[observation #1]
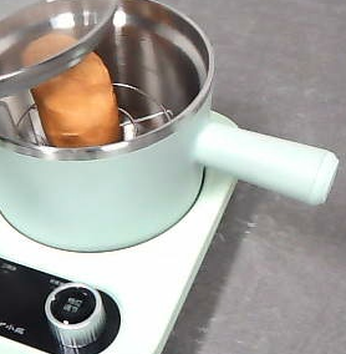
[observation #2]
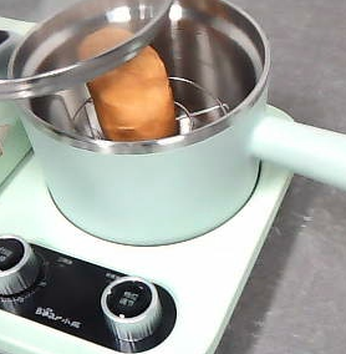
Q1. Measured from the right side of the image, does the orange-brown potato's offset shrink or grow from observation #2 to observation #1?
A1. grow

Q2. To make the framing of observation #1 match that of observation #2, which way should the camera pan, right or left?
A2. left

